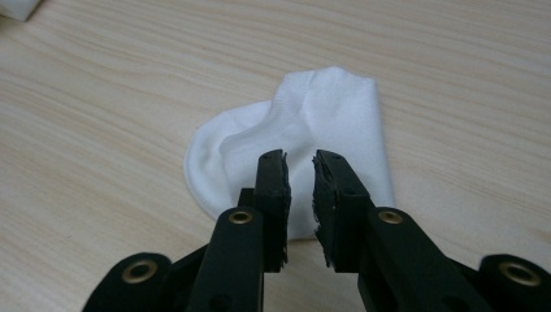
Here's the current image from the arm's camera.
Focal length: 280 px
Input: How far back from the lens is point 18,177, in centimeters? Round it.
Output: 15 cm
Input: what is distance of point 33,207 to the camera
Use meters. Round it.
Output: 0.15 m
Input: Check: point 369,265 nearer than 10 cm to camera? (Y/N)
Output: Y
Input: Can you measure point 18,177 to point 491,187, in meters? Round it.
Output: 0.25 m
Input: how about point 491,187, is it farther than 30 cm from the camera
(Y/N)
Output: N
